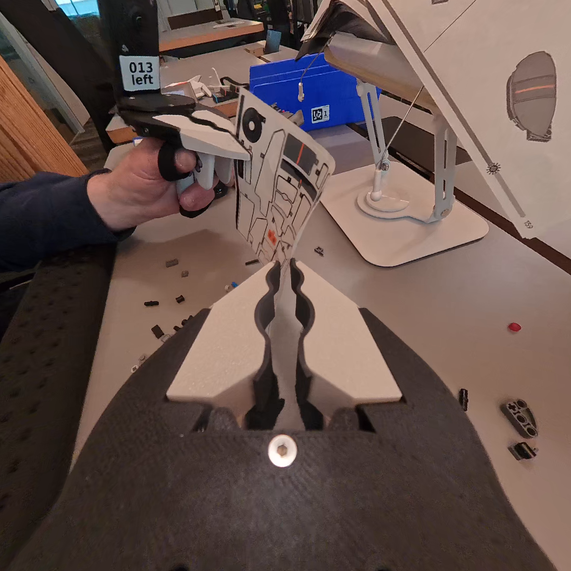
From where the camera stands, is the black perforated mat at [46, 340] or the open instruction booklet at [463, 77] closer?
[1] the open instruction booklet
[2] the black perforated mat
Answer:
1
